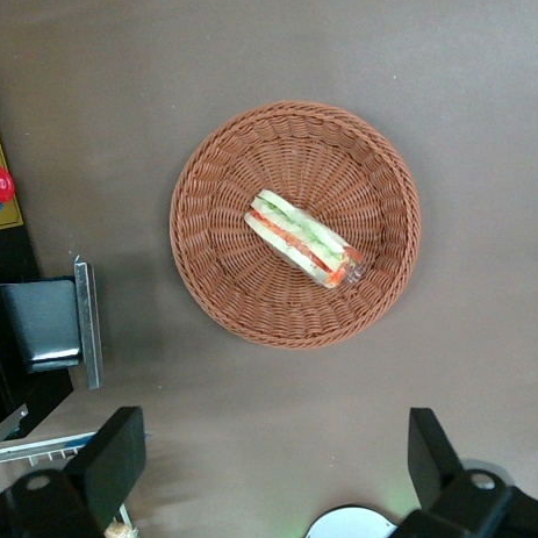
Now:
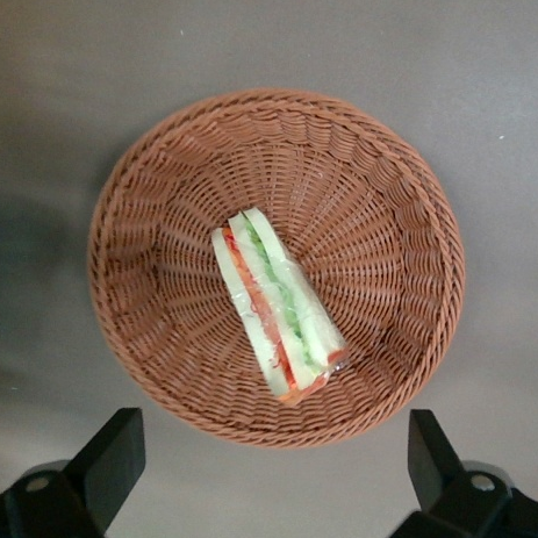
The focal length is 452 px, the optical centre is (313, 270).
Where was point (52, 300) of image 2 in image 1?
[162, 313]
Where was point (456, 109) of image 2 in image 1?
[358, 73]
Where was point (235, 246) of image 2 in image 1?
[261, 217]
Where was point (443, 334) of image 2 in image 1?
[413, 213]
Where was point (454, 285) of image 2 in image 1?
[405, 179]
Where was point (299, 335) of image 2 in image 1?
[321, 243]
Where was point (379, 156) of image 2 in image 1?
[322, 122]
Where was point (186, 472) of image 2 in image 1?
[296, 396]
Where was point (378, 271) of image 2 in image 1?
[357, 196]
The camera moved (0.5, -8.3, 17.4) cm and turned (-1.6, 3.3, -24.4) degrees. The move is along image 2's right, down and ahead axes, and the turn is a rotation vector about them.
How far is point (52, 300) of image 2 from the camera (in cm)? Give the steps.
Match in image 1: (162, 313)
Lens distortion: small
Corrected for the turn = (162, 313) rotated by (1.6, -3.3, 24.4) degrees = (132, 228)
Parallax in x = 132 - 52 = 80 px
Pixels from centre = 132 - 313 = -181 px
Depth = (focal length * move right - pixels from centre * move ahead) / parallax = (452 * 0.5 - (-181) * 17.4) / 80 = (226 - (-3149.4)) / 80 = 3375.4 / 80 = 42.2 cm
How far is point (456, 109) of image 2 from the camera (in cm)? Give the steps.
Match in image 1: (358, 73)
Lens distortion: small
Corrected for the turn = (358, 73) rotated by (1.6, -3.3, 24.4) degrees = (413, 91)
Parallax in x = 413 - 456 = -43 px
Pixels from centre = 413 - 313 = 100 px
Depth = (focal length * move right - pixels from centre * move ahead) / parallax = (452 * 0.5 - 100 * 17.4) / (-43) = (226 - 1740) / (-43) = -1514 / (-43) = 35.2 cm
